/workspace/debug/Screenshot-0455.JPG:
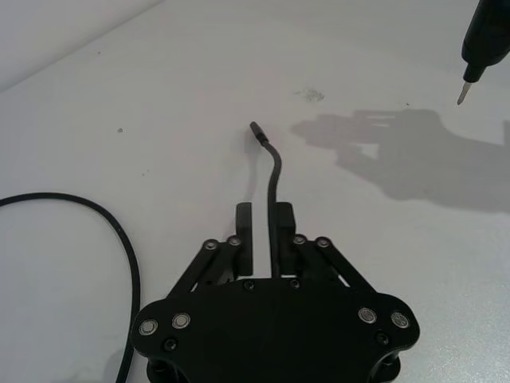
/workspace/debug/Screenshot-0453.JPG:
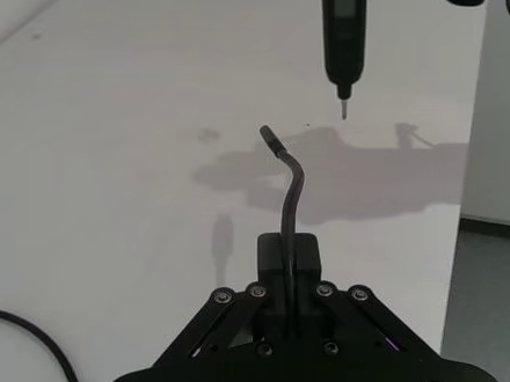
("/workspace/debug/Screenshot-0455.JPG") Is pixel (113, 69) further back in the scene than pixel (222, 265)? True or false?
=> True.
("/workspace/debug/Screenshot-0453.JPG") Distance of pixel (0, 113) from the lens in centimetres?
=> 45.5 cm.
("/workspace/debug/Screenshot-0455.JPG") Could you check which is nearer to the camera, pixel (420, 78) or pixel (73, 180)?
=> Pixel (73, 180).
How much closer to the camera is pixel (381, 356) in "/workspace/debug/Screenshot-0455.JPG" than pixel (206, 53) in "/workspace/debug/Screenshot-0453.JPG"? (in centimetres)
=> 42.1 cm.
